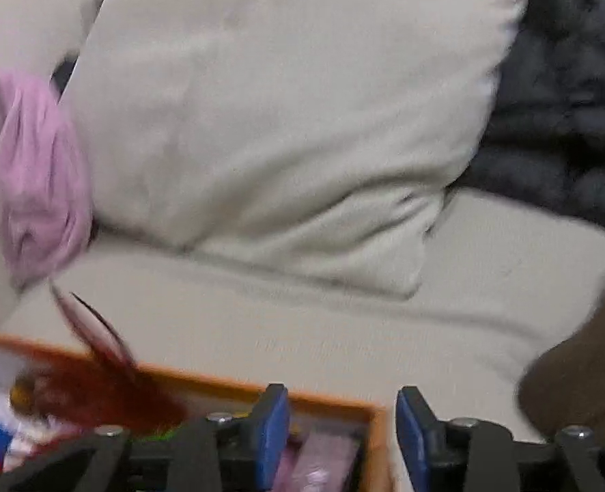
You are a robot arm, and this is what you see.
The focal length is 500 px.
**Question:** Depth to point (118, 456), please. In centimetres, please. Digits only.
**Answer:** 8.0

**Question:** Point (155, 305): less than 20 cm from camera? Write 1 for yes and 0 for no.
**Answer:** 0

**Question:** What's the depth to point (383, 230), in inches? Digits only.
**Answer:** 15.1

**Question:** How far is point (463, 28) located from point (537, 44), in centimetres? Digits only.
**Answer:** 13.3

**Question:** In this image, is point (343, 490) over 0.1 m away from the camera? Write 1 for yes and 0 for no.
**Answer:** 1

